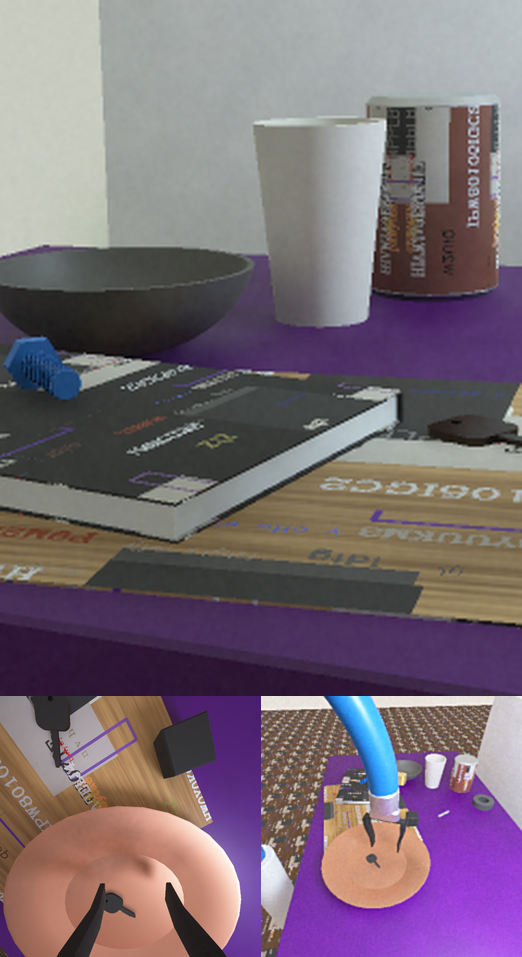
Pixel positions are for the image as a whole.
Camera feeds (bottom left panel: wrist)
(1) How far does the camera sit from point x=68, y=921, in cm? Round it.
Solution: About 17cm from the camera.
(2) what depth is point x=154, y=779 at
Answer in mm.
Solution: Approximately 132mm.
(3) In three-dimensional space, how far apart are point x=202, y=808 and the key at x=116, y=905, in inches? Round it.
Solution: Best guess: 6in.
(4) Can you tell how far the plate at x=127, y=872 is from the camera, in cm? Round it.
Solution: 15cm.
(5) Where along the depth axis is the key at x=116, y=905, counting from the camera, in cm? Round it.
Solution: Approximately 16cm.
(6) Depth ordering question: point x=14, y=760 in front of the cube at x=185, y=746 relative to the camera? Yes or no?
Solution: No.
